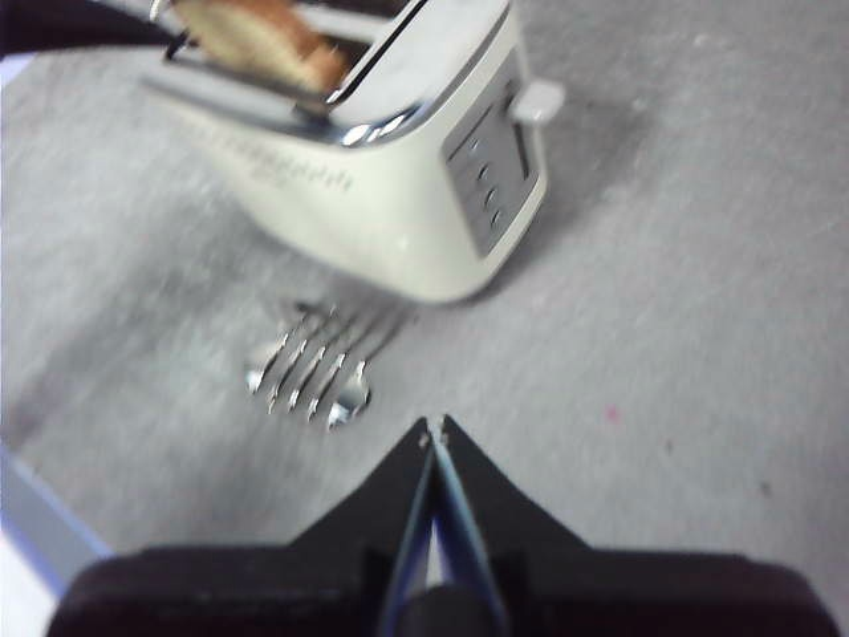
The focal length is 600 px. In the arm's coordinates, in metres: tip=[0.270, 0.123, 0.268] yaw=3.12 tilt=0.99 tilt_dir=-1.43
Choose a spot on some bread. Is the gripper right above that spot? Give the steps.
Bread: at (258, 39)
Where the gripper would land: (539, 627)
Error right in the picture ≈ -0.112 m
Error up in the picture ≈ 0.264 m
Picture right, in the arm's axes = (cos(yaw), sin(yaw)) = (cos(3.12), sin(3.12)) = (-1.000, 0.022)
Picture up, in the arm's axes = (-sin(yaw), cos(yaw)) = (-0.022, -1.000)
Move = error right × picture right + error up × picture up = -0.112 × (-1.000, 0.022) + 0.264 × (-0.022, -1.000) = (0.106, -0.266) m
Goal = tip + move = (0.270, 0.123) + (0.106, -0.266) = (0.376, -0.143) m
Distance to move = √(0.106² + (-0.266)²) = 0.286 m
Lined up (within 0.02 m)? 0.286 ≥ 0.02, so no
